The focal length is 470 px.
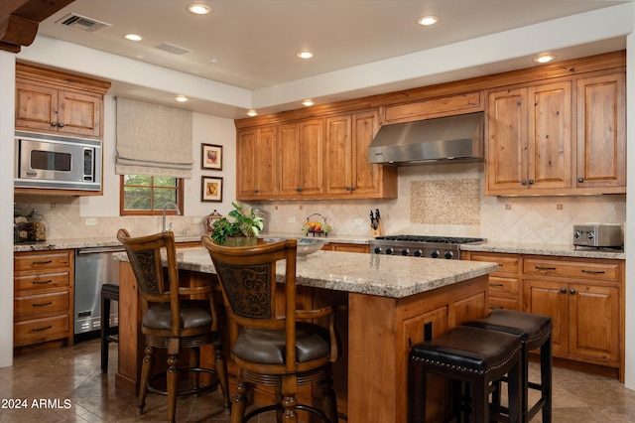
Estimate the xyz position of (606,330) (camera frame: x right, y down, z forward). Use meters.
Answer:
(2.19, 0.90, 3.55)

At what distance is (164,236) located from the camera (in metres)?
2.47

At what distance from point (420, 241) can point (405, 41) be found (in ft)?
6.15

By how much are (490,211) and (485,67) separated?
142 centimetres

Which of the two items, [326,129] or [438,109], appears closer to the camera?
[438,109]

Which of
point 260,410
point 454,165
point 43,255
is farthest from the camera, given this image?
point 454,165

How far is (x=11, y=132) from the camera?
3.77 metres

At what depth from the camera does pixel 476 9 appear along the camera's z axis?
356 centimetres

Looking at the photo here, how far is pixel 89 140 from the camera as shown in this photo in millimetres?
4648

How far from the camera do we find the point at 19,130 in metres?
4.17

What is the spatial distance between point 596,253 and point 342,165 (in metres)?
2.85

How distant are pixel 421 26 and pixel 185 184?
3609 millimetres

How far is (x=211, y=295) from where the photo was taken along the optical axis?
8.94ft

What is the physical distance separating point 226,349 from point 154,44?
292 cm

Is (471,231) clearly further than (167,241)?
Yes

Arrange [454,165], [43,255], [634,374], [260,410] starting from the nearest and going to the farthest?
1. [260,410]
2. [634,374]
3. [43,255]
4. [454,165]

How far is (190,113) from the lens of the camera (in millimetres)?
6121

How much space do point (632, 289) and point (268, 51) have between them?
12.0 ft

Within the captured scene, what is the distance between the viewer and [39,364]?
3.77 metres

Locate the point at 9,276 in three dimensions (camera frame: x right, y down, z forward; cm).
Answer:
(-248, 52, 378)

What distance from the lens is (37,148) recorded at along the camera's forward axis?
14.0 ft

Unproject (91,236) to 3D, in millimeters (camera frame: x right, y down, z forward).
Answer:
(-2447, 274, 5086)

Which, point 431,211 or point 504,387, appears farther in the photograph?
point 431,211
